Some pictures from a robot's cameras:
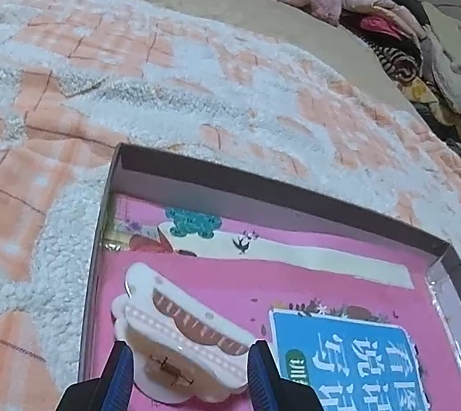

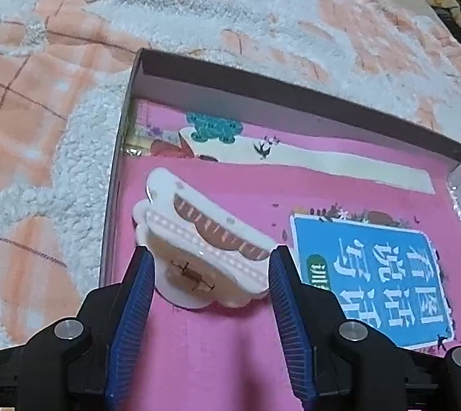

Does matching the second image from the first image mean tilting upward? no
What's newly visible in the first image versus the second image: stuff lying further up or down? up
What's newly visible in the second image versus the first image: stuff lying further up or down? down
